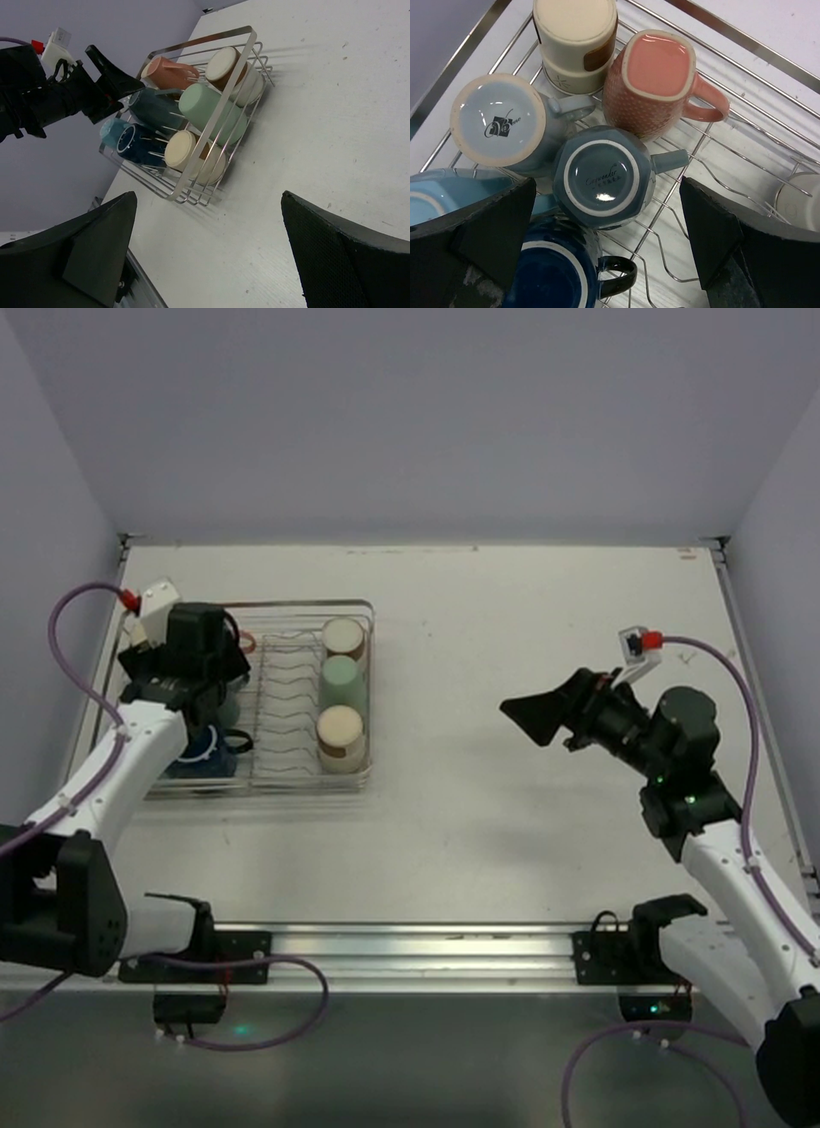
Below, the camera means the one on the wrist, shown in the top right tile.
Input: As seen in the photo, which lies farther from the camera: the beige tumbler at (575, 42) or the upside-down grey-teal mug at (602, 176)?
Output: The beige tumbler.
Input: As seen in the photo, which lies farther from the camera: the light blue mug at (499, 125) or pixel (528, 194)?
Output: The light blue mug at (499, 125).
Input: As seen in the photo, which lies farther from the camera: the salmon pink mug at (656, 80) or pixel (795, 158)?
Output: Pixel (795, 158).
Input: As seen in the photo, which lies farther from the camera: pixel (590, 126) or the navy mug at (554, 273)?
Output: Pixel (590, 126).
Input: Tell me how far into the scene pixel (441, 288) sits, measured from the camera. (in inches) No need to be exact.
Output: About 3 in.
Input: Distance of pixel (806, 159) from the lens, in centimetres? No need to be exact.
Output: About 31 cm.
